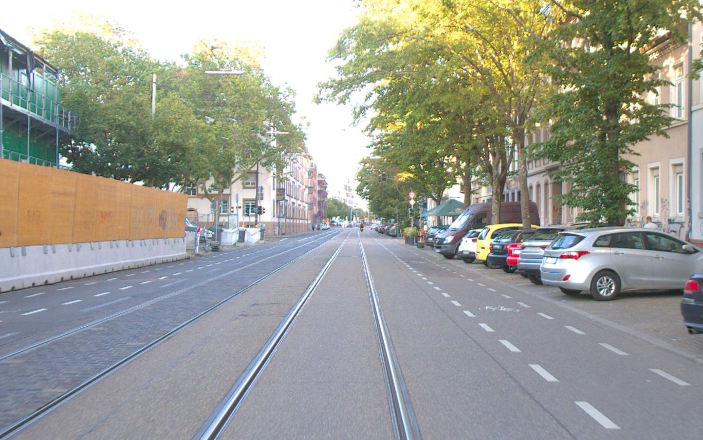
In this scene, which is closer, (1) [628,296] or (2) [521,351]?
(2) [521,351]

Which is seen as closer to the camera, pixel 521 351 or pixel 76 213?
pixel 521 351

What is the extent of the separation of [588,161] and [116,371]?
14.4 meters

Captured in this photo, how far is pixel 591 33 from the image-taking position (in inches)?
782

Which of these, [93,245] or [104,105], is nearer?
[93,245]

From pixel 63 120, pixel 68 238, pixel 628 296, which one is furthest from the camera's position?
pixel 63 120

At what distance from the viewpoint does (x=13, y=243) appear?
2050 cm

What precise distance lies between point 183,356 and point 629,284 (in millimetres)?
11127

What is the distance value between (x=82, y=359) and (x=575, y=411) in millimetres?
5729

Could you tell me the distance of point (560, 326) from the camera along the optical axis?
43.5 ft

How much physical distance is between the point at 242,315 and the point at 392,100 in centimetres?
3283

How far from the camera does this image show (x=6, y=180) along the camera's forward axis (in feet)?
65.4

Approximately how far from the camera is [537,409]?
707 centimetres

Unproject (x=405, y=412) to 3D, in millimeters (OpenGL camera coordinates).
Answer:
(451, -1519, -6874)

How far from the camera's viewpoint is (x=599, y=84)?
19.7 metres

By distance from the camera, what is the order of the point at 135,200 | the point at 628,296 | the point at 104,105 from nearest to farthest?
the point at 628,296
the point at 135,200
the point at 104,105

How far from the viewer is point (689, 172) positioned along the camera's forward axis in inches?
1054

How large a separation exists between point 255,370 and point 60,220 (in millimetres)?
16525

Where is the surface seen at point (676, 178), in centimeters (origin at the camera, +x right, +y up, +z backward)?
(1109, 134, -2797)

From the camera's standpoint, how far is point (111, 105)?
48.9 m

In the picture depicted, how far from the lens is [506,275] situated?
26.9m

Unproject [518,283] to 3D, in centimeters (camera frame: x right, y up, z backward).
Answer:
(472, -169, -2321)

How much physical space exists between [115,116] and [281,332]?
36952 mm
